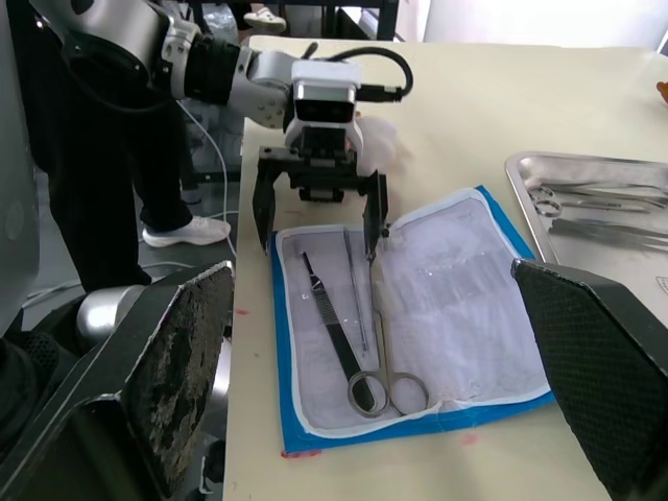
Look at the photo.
Okay, the spot at 316,234 versus the spot at 415,158: which one's closer to the camera?
The spot at 316,234.
How far back from the lens is the spot at 237,317? No need to be exact.
264 mm.
In this picture, how far from the camera is the spot at 386,164? No need to be exact.
394 mm.
Tell me if the spot at 313,359 is nearer to the camera than 100 mm. True or false?
False.
Tell me the distance from the camera to the spot at 242,420. No need to be exact.
216 mm.
How much distance separates the camera from the spot at 297,401? No need to be exact.
219 mm.
